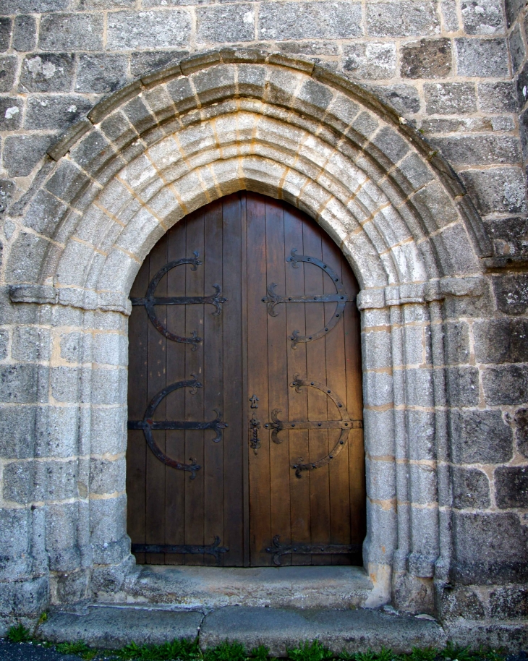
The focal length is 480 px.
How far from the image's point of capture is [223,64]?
314 cm

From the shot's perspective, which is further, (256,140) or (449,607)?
(256,140)

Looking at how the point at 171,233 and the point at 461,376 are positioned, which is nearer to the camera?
the point at 461,376

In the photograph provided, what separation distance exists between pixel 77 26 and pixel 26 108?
681 millimetres

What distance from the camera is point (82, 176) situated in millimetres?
3092

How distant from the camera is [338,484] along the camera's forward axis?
11.0ft

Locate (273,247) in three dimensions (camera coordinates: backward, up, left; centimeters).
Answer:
(-353, 61, -7)

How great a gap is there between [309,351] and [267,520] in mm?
1219

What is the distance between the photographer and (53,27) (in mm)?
3266

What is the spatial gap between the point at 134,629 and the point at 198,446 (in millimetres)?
1143

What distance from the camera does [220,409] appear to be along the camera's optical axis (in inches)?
135

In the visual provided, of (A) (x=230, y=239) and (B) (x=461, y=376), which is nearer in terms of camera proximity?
(B) (x=461, y=376)

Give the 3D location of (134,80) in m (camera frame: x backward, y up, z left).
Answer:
(-3.09, 1.61, 0.84)

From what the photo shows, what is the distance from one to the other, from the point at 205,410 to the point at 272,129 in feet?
6.57

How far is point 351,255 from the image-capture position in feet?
10.8

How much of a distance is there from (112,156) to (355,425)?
96.5 inches

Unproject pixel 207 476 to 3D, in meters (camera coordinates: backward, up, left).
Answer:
(-3.39, -1.03, 0.40)

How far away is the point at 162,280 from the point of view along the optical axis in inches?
140

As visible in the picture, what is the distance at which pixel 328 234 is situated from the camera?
351 centimetres

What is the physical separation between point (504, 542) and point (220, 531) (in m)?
1.81

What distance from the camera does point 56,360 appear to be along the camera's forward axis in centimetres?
305
